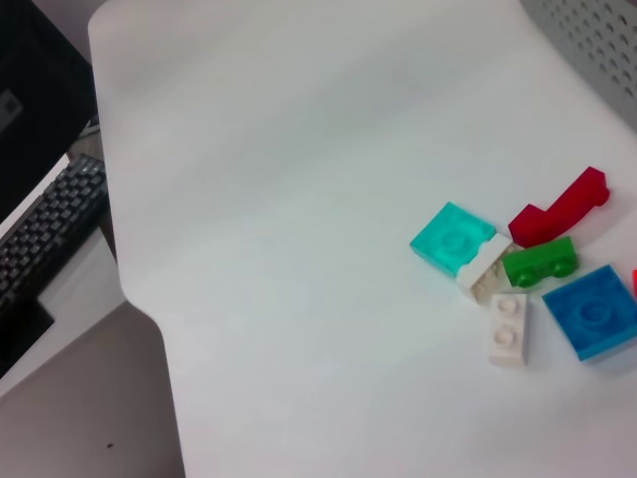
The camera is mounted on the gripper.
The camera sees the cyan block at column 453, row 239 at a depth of 33 cm.
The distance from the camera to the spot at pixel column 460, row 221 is 34 cm.
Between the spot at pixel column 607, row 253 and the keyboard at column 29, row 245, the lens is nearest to the spot at pixel column 607, row 253.
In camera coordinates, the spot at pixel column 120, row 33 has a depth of 65 cm.
